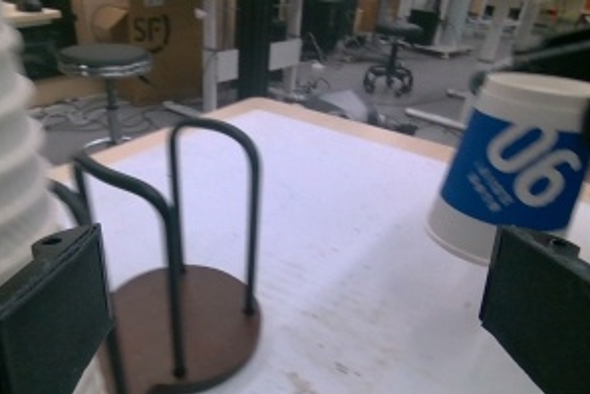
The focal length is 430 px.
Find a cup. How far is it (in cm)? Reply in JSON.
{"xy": [517, 168], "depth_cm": 21.5}
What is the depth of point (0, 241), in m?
0.13
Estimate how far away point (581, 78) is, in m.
0.26
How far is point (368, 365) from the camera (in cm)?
27.3
